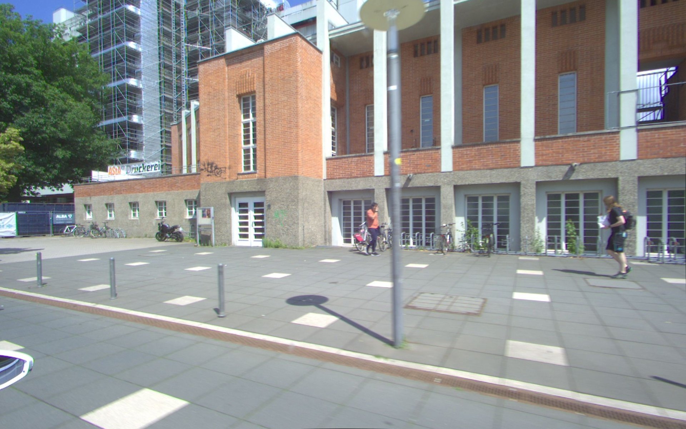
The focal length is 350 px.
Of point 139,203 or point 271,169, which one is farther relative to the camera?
point 139,203

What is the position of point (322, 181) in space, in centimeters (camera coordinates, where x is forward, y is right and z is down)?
(1687, -99, -182)

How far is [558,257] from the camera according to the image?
11620 millimetres

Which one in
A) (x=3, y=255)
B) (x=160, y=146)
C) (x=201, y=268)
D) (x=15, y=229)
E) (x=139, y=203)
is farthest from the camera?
(x=160, y=146)

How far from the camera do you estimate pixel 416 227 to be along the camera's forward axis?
15704 millimetres

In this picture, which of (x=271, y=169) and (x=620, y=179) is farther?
(x=271, y=169)

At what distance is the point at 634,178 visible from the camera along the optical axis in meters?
11.6

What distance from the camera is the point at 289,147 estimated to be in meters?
15.4

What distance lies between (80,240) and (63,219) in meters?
9.86

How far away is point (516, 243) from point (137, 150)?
50063 millimetres

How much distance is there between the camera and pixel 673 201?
38.7 feet

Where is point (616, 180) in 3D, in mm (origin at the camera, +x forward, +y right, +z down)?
(12123, 9442, -1367)

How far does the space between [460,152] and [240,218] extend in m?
10.6

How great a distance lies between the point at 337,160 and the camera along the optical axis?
16.7m

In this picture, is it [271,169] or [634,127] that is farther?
[271,169]

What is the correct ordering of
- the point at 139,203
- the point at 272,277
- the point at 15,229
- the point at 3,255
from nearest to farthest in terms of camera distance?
the point at 272,277
the point at 3,255
the point at 139,203
the point at 15,229

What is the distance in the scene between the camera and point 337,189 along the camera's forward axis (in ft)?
54.7

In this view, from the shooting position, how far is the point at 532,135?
42.4 feet

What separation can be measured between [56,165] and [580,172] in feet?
130

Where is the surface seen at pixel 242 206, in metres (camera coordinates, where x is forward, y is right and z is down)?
(17.23, -4.95, -0.71)

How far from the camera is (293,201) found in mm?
15338

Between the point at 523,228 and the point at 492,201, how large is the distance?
1.76 meters

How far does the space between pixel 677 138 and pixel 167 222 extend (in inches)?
1019
